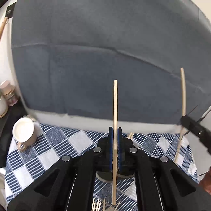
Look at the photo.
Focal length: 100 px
The depth of point (91, 117) exceeds that of the grey backdrop @ (114, 56) by 8 inches.
The depth of point (69, 74) exceeds that of point (78, 50) by 2 inches.
The depth of point (48, 144) exceeds that of point (151, 174) by 11 inches.
A string stretched from the grey backdrop @ (114, 56) to point (151, 174) would measure 11 inches.
In this image, the depth of point (62, 135) is roughly 14 inches.
The 3D distance between point (62, 135) and point (48, 144) comes to 3 inches.
